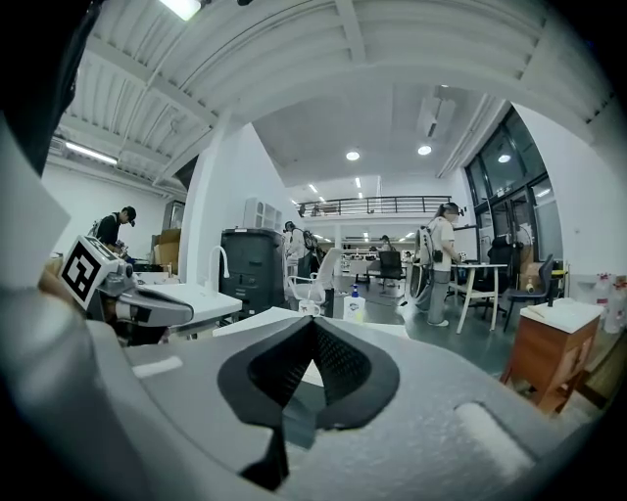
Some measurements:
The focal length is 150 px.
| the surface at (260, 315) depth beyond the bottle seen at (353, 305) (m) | 0.10 |
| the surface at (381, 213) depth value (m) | 5.49 |
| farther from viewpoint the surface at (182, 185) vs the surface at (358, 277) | surface at (358, 277) |
